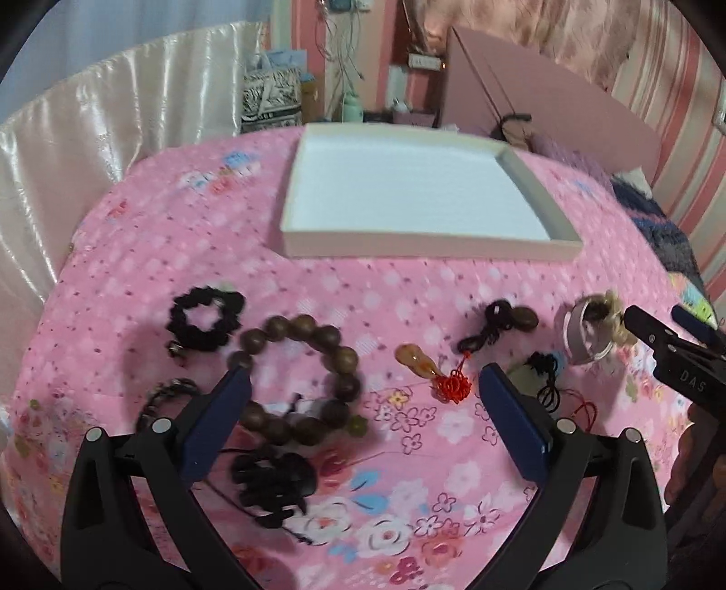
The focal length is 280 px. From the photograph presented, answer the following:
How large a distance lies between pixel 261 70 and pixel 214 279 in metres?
1.11

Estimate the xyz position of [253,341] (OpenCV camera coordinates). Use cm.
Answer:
(-7.7, 3.6, 18.5)

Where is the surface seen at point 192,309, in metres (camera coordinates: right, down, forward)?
(-0.144, 0.017, 0.206)

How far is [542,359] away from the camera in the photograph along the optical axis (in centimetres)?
19.1

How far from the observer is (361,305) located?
224mm

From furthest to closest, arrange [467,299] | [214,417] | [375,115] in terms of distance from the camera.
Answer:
[375,115], [467,299], [214,417]

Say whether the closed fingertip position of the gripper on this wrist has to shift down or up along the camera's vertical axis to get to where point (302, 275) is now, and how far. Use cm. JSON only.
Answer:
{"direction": "up", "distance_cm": 4.7}

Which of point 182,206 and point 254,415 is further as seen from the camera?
point 182,206

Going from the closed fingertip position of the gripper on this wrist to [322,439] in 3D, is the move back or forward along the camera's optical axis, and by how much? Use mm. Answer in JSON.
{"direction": "forward", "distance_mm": 26}

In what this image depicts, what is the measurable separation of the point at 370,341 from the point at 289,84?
89.1 centimetres

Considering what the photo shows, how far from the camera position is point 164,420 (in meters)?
0.06

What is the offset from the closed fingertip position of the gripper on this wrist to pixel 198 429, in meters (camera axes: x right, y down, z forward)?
(-0.048, 0.006, -0.065)

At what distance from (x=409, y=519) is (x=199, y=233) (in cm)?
30.8

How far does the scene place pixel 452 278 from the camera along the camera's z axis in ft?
0.81

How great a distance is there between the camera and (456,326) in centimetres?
21.7

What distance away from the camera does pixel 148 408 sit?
0.14 metres

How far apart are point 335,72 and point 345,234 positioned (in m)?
1.19

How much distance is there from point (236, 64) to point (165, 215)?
0.56 meters

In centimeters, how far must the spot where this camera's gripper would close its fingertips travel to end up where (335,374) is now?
6.6

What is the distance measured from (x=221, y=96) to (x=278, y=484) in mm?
808

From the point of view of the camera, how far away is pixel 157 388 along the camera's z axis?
0.15 m

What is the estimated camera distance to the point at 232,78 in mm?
519

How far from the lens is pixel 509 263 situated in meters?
0.27

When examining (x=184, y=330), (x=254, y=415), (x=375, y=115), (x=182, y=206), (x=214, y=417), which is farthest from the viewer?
(x=375, y=115)

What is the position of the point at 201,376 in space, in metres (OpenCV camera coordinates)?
(-0.120, 0.064, 0.177)

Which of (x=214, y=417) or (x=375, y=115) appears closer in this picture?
(x=214, y=417)
